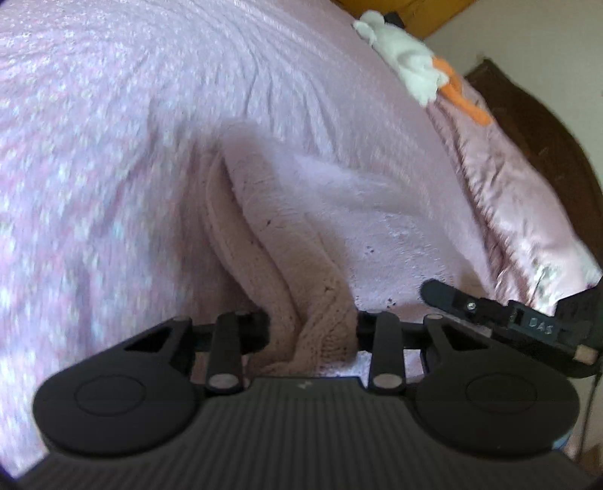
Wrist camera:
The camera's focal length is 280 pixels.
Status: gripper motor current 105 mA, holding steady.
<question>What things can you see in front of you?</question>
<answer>I can see a knit garment in my gripper, a bed with a patterned cover, a soft toy, a shiny pink pillow or cushion, and part of a dark wooden headboard.</answer>
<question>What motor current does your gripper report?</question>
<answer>105 mA</answer>
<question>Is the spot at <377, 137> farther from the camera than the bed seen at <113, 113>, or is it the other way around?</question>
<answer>The spot at <377, 137></answer>
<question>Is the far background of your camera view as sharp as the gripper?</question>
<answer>No, the far background looks softer and blurrier than the gripper.</answer>
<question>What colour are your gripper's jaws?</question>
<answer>Black</answer>
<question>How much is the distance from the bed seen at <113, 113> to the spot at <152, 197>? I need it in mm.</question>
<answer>Approx. 87 millimeters</answer>
